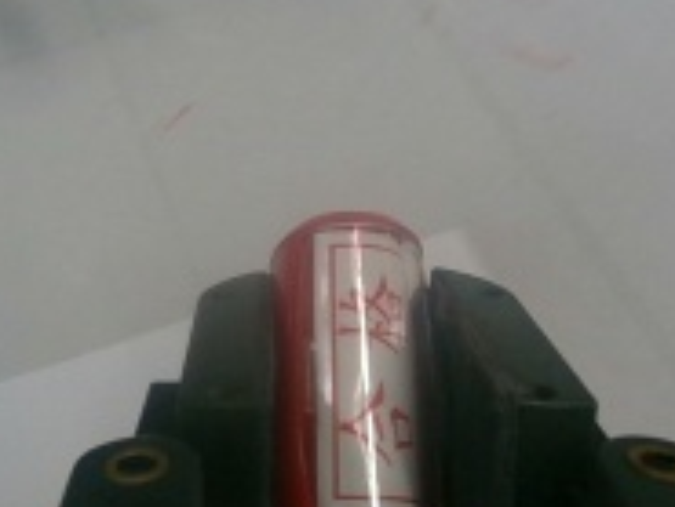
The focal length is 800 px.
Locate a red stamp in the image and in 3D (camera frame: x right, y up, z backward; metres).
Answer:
[352,388], at (0.001, -0.015, -0.091)

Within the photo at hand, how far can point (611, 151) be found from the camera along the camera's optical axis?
0.213 m

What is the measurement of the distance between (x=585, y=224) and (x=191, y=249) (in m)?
0.097

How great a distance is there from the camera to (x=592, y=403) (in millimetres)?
74

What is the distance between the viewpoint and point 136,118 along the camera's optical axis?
215 millimetres

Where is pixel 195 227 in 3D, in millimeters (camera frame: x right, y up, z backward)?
(-36, 6, -196)

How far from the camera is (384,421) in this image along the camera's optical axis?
8.9 cm

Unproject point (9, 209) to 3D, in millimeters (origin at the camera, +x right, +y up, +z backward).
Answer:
(-84, 11, -197)

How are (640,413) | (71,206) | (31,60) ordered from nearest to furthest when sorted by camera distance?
(640,413) → (71,206) → (31,60)

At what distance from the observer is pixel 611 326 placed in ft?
0.605

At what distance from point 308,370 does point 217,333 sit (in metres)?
0.012

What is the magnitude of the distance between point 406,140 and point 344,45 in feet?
0.128

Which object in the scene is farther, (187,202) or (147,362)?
(187,202)

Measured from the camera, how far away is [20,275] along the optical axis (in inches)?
7.35

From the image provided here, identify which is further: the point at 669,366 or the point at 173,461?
the point at 669,366

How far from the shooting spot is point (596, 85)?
0.225 meters

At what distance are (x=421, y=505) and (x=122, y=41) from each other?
0.185 metres

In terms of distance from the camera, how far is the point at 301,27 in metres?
0.236
